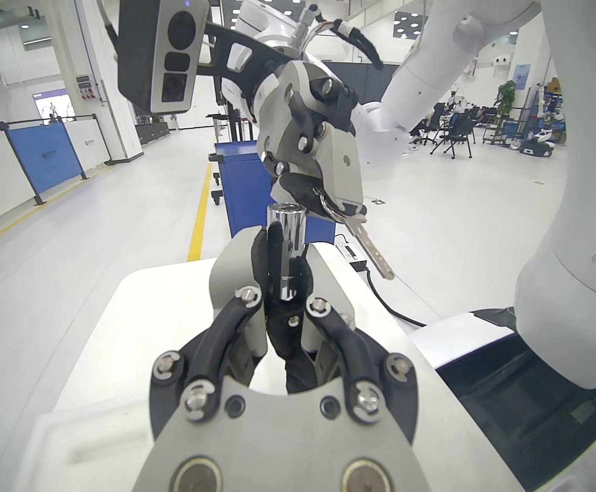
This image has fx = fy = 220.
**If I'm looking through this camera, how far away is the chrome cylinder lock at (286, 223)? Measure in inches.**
4.7 in

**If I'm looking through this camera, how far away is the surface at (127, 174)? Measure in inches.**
168.8 in

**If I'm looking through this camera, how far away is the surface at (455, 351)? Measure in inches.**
23.8 in

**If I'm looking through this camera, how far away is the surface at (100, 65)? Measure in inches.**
164.1 in

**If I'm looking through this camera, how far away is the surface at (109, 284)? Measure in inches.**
59.5 in

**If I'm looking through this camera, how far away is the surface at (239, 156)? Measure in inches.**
39.8 in

